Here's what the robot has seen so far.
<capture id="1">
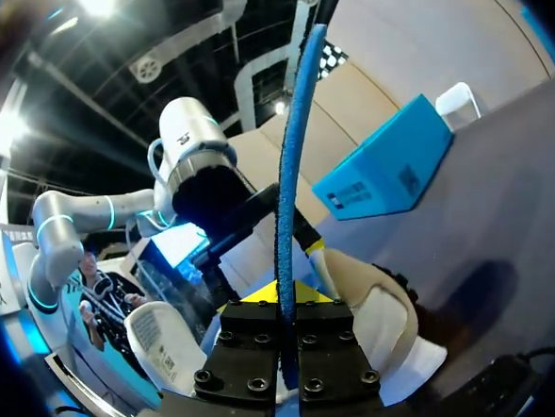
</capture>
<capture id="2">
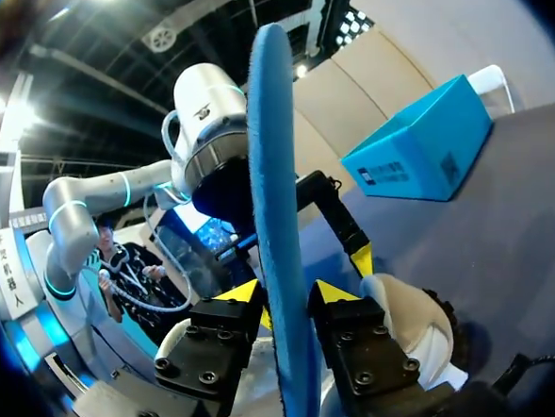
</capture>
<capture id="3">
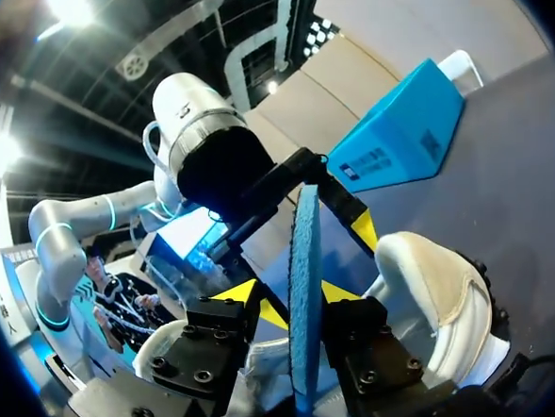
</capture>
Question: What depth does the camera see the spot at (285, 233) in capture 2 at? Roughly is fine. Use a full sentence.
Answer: From the lens, the spot at (285, 233) in capture 2 is about 75 millimeters away.

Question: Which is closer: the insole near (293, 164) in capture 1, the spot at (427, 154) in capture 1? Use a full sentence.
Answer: In the comparison between the insole near (293, 164) in capture 1 and the spot at (427, 154) in capture 1, the closer to the camera is the insole near (293, 164) in capture 1.

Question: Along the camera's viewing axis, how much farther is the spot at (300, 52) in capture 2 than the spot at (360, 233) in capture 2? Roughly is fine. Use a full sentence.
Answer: Depth-wise, the spot at (300, 52) in capture 2 exceeds the spot at (360, 233) in capture 2 by 4209 millimeters.

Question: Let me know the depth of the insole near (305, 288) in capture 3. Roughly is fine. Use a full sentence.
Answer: The depth of the insole near (305, 288) in capture 3 is 63 millimeters.

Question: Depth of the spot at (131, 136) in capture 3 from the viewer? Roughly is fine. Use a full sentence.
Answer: The distance from the camera to the spot at (131, 136) in capture 3 is 3537 millimeters.

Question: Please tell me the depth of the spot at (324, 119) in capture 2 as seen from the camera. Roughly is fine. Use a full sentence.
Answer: The camera depth at the spot at (324, 119) in capture 2 is 2086 millimeters.

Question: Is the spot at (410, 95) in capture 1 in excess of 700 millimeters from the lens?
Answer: yep

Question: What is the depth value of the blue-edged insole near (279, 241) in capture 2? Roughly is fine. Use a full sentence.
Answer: From the lens, the blue-edged insole near (279, 241) in capture 2 is about 75 millimeters away.

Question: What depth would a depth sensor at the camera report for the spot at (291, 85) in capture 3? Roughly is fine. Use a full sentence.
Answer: The range from the camera to the spot at (291, 85) in capture 3 is 2142 millimeters.

